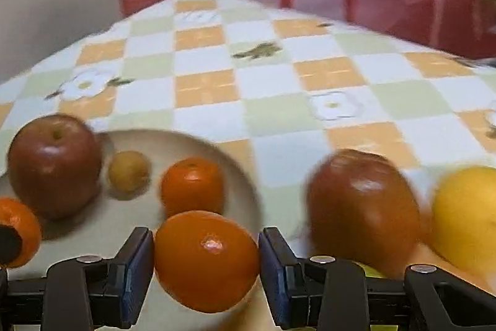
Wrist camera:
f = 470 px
**Question:** Suppose the dark red apple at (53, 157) gets nudged to the left in the picture; would it end up more centred?
**Answer:** No.

**Question:** To have a horizontal scan of the image reach the orange at (204, 255) before the dark red apple, should it begin at the right or left edge?
**Answer:** Right.

**Question:** Towing the orange at (204, 255) and the dark red apple away from the lens together, is the orange at (204, 255) the trailing one?
**Answer:** Yes.

**Question:** Which would you need a smaller bag to carry, the dark red apple or the orange at (204, 255)?
**Answer:** The orange.

**Question:** For the orange at (204, 255) and the dark red apple to be equally far from the camera by moving only the dark red apple, should the dark red apple go toward the camera or away from the camera?
**Answer:** Toward the camera.

